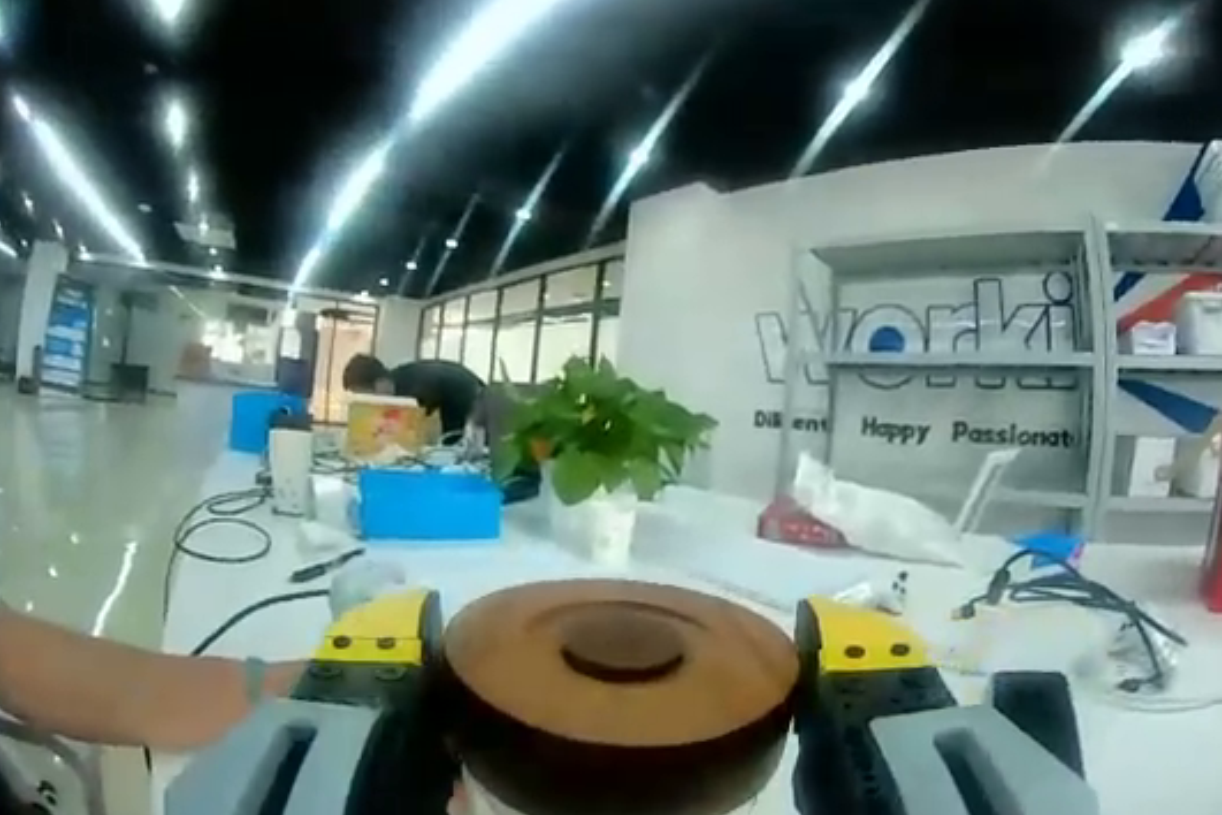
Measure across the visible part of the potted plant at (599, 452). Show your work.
Real span ≈ 28.3 cm
Edge pixels: (522, 399), (657, 492)
Span in the image = √((657 − 522)² + (492 − 399)²) = 164 px
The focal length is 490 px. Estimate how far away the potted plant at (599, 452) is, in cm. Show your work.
Distance from the camera = focal length × real span / span in the image = 490 × 28.3 / 164 = 84.6 cm
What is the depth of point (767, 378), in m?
3.043
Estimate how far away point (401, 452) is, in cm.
120.4
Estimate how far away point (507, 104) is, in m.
2.883
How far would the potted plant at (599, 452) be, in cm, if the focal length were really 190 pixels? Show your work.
Distance from the camera = focal length × real span / span in the image = 190 × 28.3 / 164 = 32.8 cm
